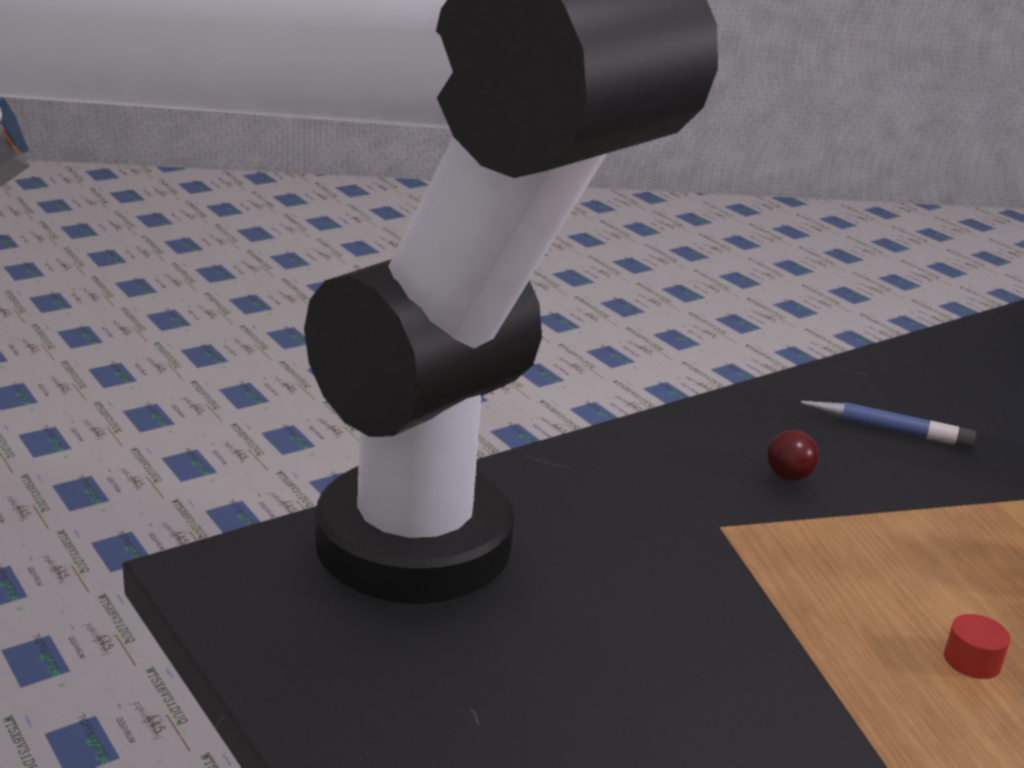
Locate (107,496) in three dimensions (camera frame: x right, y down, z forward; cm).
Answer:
(-64.9, 18.0, 205.2)

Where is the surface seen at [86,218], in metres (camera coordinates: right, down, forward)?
(-1.031, -0.401, 3.099)

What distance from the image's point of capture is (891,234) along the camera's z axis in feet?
11.29

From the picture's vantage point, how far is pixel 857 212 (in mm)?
3580

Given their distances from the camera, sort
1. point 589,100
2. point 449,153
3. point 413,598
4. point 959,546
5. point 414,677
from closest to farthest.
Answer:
point 589,100 → point 449,153 → point 414,677 → point 413,598 → point 959,546

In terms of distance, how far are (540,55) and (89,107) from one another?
10.024 feet

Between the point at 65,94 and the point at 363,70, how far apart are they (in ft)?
0.69

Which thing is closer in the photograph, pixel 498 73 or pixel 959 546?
pixel 498 73

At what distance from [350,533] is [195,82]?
300mm

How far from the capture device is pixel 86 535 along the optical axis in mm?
1954

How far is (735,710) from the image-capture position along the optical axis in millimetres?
761

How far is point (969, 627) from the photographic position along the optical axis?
0.81m

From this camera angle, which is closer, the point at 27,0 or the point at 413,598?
the point at 27,0

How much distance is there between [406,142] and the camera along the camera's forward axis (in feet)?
11.46

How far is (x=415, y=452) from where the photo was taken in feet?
2.63

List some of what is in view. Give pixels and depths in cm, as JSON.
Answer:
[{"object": "marker", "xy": [898, 423], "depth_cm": 107.7}]

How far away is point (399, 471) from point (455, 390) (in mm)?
74

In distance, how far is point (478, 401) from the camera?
817 mm
